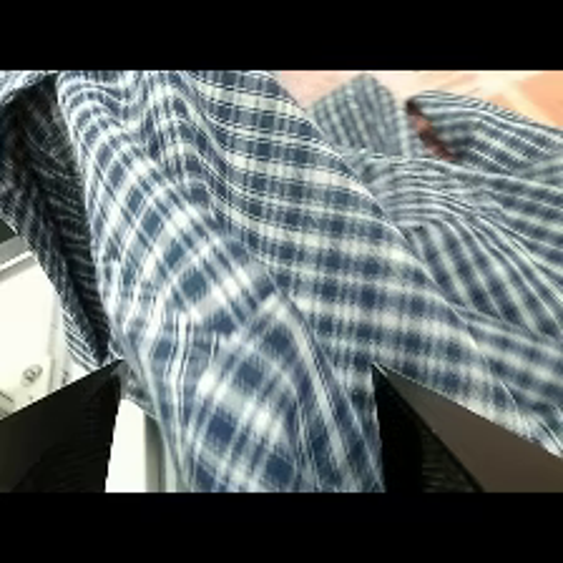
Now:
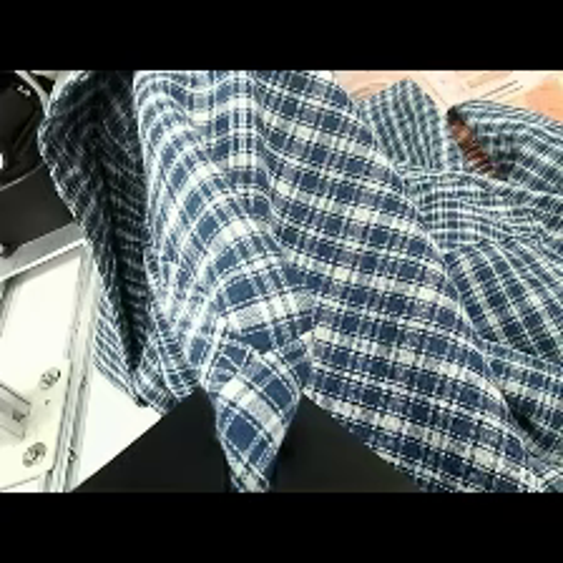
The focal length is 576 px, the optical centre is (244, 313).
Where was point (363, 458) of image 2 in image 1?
on the gripper
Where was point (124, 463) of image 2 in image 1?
on the gripper
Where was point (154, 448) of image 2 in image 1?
on the gripper
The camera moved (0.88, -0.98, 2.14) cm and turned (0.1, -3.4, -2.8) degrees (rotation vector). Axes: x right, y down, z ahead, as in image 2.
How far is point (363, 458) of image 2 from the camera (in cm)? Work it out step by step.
Match in image 1: it moves with the camera, so can't triangulate
Estimated depth ≈ 9.9 cm
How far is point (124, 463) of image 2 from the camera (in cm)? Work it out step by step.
Match in image 1: it moves with the camera, so can't triangulate
Estimated depth ≈ 10.2 cm
